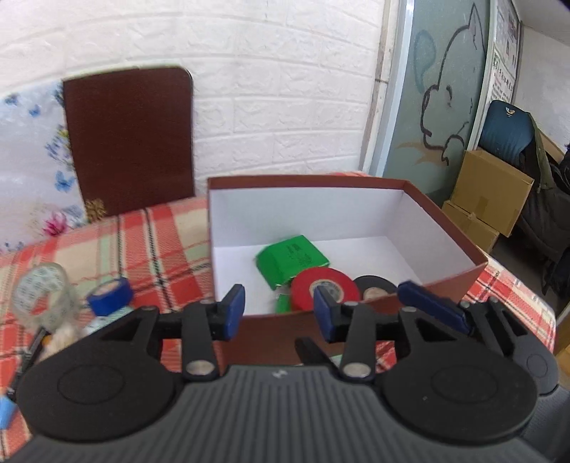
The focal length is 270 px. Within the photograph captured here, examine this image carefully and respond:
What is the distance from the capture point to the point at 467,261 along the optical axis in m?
0.249

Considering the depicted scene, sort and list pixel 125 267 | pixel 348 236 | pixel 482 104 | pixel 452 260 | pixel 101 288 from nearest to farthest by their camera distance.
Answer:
pixel 101 288, pixel 452 260, pixel 125 267, pixel 348 236, pixel 482 104

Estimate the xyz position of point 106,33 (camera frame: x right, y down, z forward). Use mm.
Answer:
(-252, -290, 249)

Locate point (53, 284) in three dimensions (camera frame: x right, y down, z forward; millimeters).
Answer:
(-247, 60, 211)

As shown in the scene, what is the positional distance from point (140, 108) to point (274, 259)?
0.299m

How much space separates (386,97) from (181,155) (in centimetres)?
54.6

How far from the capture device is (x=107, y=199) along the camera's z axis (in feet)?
1.219

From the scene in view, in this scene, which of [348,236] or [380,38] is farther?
[380,38]

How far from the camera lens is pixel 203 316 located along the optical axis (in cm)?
8.8

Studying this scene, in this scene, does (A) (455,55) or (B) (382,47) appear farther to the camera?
(A) (455,55)

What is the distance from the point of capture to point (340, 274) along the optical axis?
27.9cm

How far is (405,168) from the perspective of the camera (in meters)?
0.843

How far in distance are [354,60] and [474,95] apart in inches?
36.33

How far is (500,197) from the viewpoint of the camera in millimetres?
866

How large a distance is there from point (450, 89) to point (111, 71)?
1.092 meters

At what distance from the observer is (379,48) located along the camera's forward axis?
1.750 ft

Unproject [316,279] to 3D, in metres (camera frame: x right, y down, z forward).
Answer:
(0.040, 0.051, 0.273)

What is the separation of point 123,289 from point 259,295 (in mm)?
151

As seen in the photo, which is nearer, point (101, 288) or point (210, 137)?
point (101, 288)

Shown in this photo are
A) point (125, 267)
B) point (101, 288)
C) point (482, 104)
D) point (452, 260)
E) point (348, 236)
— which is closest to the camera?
point (101, 288)

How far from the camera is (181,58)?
1.121 ft

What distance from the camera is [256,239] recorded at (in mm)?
350

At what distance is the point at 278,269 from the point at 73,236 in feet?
1.041
